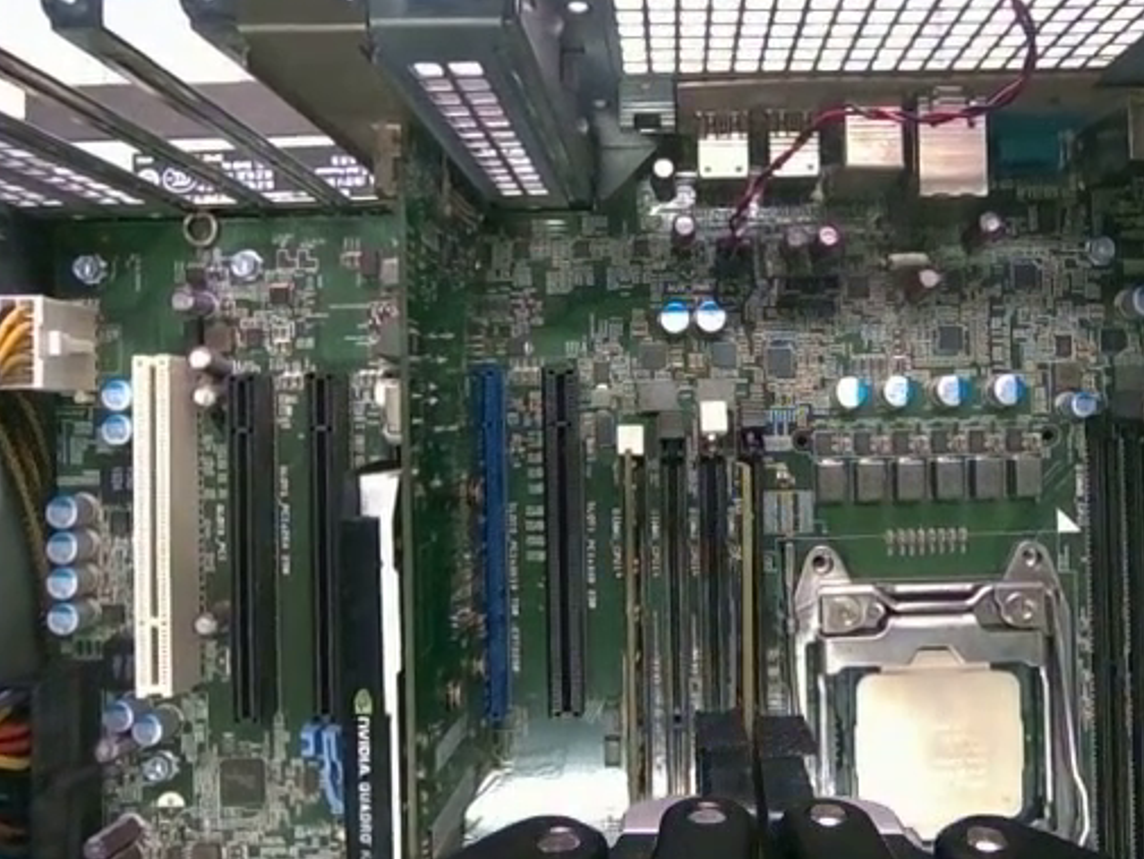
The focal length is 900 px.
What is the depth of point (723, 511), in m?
0.232
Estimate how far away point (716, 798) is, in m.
0.121
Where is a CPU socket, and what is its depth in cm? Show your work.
Position in the image: (934, 703)
Endpoints: (801, 695), (1078, 692)
Size in pixels = √((1078 − 801)² + (695 − 692)²) = 277 px
Real size ≈ 7.4 cm
Depth = focal length × real size / size in pixels = 900 × 7.4 / 277 = 24.0 cm
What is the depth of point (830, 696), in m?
0.234
